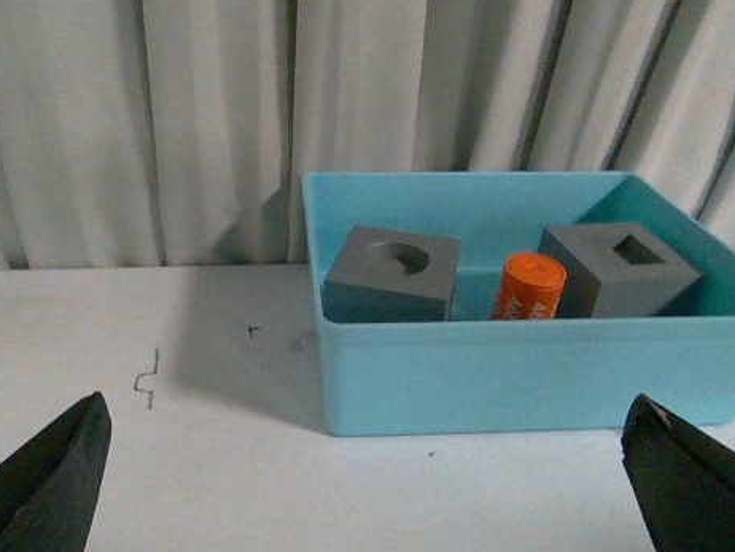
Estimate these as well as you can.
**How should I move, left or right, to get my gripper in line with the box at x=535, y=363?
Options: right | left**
right

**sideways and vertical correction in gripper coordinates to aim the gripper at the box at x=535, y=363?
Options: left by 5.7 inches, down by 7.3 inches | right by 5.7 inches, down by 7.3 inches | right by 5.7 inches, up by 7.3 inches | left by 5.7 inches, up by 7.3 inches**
right by 5.7 inches, down by 7.3 inches

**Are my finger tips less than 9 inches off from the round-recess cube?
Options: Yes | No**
No

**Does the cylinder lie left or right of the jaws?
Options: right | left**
right

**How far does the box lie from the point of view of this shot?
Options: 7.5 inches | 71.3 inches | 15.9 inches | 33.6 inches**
15.9 inches

